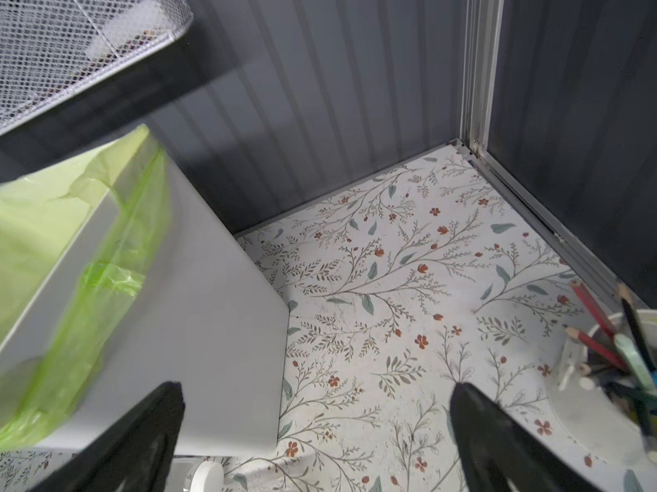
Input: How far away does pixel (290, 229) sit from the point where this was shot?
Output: 568mm
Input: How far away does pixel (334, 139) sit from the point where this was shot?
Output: 533mm
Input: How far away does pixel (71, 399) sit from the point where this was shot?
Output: 143mm
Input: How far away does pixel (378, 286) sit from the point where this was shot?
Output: 435mm
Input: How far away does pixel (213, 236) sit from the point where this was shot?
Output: 294mm
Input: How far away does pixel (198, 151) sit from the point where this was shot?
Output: 489mm
